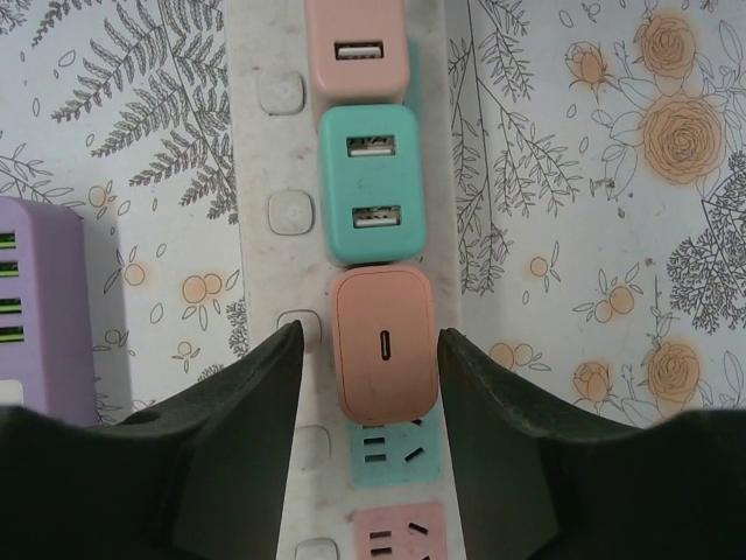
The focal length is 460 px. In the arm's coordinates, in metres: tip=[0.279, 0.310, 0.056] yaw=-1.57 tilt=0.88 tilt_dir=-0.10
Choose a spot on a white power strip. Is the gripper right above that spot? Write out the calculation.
White power strip: at (291, 274)
Where the gripper would land: (369, 337)
Error right in the picture ≈ -0.026 m
Error up in the picture ≈ 0.020 m
Picture right, in the arm's axes = (cos(yaw), sin(yaw)) = (cos(-1.57), sin(-1.57)) = (0.001, -1.000)
Picture up, in the arm's axes = (-sin(yaw), cos(yaw)) = (1.000, 0.001)
Move = error right * picture right + error up * picture up = -0.026 * (0.001, -1.000) + 0.020 * (1.000, 0.001) = (0.020, 0.026) m
Target = tip + move = (0.279, 0.310) + (0.020, 0.026) = (0.299, 0.336) m
Distance to move = sqrt(0.020^2 + 0.026^2) = 0.033 m
Lined up (within 0.02 m)? 0.033 >= 0.02, so no
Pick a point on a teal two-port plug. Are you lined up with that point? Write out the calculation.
Teal two-port plug: at (368, 142)
Where the gripper would land: (369, 337)
Error right in the picture ≈ -0.004 m
Error up in the picture ≈ 0.054 m
Picture right, in the arm's axes = (cos(yaw), sin(yaw)) = (cos(-1.57), sin(-1.57)) = (0.001, -1.000)
Picture up, in the arm's axes = (-sin(yaw), cos(yaw)) = (1.000, 0.001)
Move = error right * picture right + error up * picture up = -0.004 * (0.001, -1.000) + 0.054 * (1.000, 0.001) = (0.054, 0.004) m
Target = tip + move = (0.279, 0.310) + (0.054, 0.004) = (0.333, 0.314) m
Distance to move = sqrt(0.054^2 + 0.004^2) = 0.054 m
Lined up (within 0.02 m)? 0.054 >= 0.02, so no
